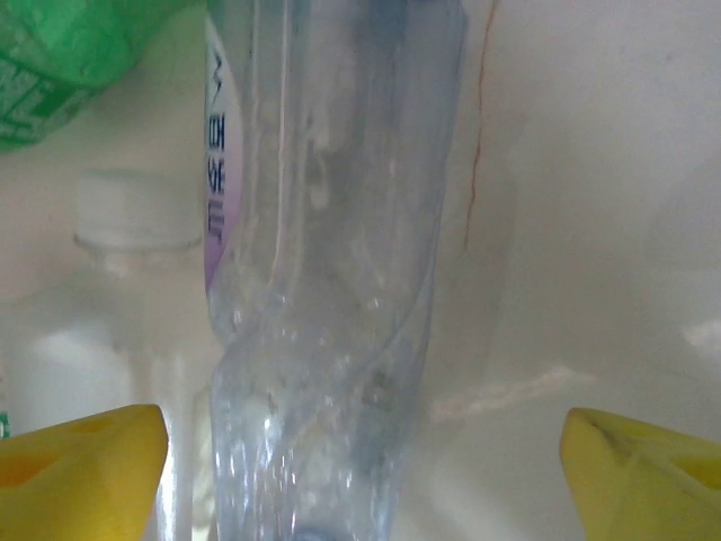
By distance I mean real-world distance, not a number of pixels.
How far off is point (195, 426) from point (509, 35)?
0.560ft

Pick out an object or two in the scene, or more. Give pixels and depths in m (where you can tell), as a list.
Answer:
- clear crumpled bottle [326, 282]
- white-capped bottle [130, 224]: 0.160 m

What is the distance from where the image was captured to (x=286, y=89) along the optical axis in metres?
0.122

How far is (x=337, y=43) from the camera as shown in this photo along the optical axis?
0.117 m

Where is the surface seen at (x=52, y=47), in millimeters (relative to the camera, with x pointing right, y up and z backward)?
(-74, 54, -106)

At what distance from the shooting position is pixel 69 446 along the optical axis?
0.072 m

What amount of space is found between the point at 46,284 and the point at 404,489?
0.163m

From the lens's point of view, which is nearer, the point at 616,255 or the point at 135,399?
the point at 616,255

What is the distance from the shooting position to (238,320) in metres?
0.146

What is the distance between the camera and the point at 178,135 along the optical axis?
14.6 centimetres

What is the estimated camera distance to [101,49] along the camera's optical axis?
116 millimetres

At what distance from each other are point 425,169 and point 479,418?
7.8cm

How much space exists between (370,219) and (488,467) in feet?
0.285

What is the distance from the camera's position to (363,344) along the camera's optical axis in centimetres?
14.0

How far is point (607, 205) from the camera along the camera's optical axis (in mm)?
112

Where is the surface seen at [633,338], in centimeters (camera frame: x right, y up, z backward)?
(7.4, -1.8, -11.8)

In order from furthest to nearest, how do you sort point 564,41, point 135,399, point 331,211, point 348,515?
point 135,399
point 348,515
point 331,211
point 564,41

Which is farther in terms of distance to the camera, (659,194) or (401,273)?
(401,273)
